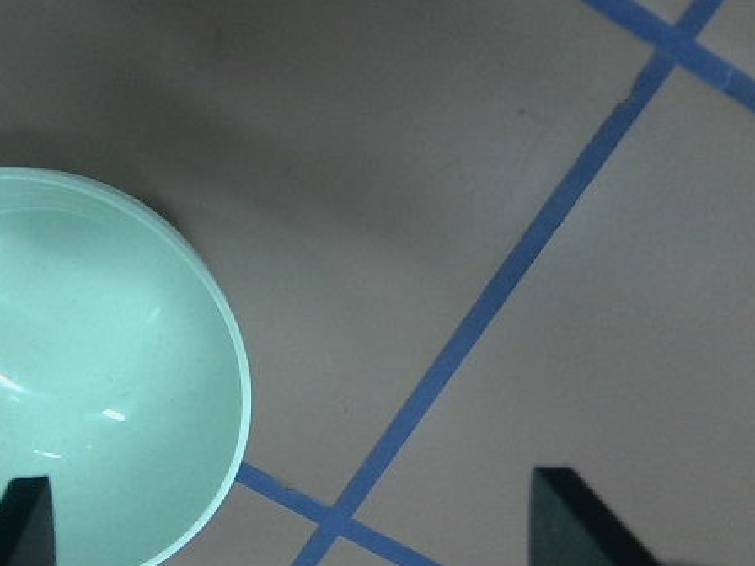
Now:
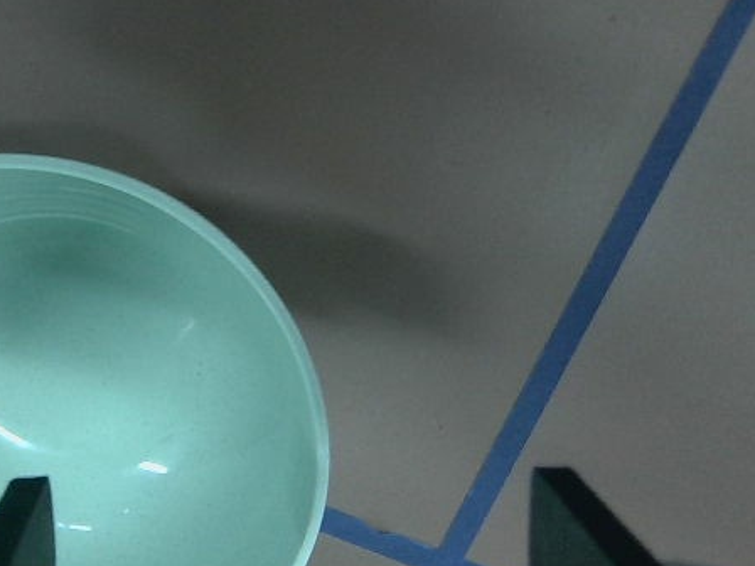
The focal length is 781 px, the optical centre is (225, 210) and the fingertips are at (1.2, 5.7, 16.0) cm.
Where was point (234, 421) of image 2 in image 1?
[180, 387]
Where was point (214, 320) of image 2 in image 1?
[176, 307]
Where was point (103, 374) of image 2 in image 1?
[81, 337]
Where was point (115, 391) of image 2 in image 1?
[88, 352]
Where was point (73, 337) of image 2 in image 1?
[60, 305]
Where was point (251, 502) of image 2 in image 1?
[185, 452]
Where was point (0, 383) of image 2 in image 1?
out of view
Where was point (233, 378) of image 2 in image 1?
[184, 353]
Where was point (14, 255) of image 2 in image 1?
[22, 234]
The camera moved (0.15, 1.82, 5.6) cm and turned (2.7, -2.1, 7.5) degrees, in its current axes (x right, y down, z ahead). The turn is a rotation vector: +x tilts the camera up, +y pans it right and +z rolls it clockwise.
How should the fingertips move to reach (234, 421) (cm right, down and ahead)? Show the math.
Same point in image 1: (180, 387)
Lens distortion: small
Corrected for the turn = (180, 387) rotated by (-2.7, 2.1, -7.5) degrees = (234, 428)
Parallax in y = 428 - 421 = 7 px, too small to triangulate
Depth ≈ 23.5 cm
Right of the camera = (x - centre x) * depth / focal length = (234 - 225) * 23.5 / 781 = 0.3 cm
Down from the camera = (y - centre y) * depth / focal length = (421 - 210) * 23.5 / 781 = 6.3 cm
Offset = (right, down, depth) - fingertips = (0.3, 6.3, 23.5) - (1.2, 5.7, 16.0) = (-0.9, 0.6, 7.5) cm
If I closed now, would that point be between the fingertips? no
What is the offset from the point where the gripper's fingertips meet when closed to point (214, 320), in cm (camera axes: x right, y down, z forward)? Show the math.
Same point in image 1: (176, 307)
Lens distortion: small
Corrected for the turn = (176, 307) rotated by (-2.7, 2.1, -7.5) degrees = (220, 348)
Parallax in y = 348 - 320 = 28 px
Pixels from centre = 348 - 210 = 138 px
Depth = (focal length * move down - pixels from centre * move ahead) / parallax = (781 * 1.82 - 138 * 5.6) / 28 = (1421.42 - 772.8) / 28 = 648.62 / 28 = 23.2 cm
Right of the camera = (x - centre x) * depth / focal length = (214 - 225) * 23.2 / 781 = -0.3 cm
Down from the camera = (y - centre y) * depth / focal length = (320 - 210) * 23.2 / 781 = 3.3 cm
Offset = (right, down, depth) - fingertips = (-0.3, 3.3, 23.2) - (1.2, 5.7, 16.0) = (-1.5, -2.4, 7.2) cm
If I closed now, would that point be between the fingertips? no
